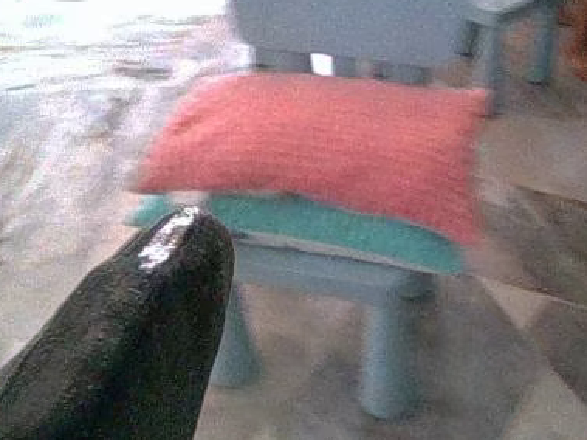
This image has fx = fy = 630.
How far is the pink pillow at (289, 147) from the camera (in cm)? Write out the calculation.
Actual span ≈ 40.8 cm
Endpoints: (159, 135), (473, 166)
Span in the image = √((473 - 159)² + (166 - 135)²) = 316 px
Depth = focal length × actual span / span in the image = 630 × 40.8 / 316 = 81.3 cm
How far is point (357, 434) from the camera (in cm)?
95.9
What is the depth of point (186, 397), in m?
0.083
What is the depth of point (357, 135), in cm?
78.1
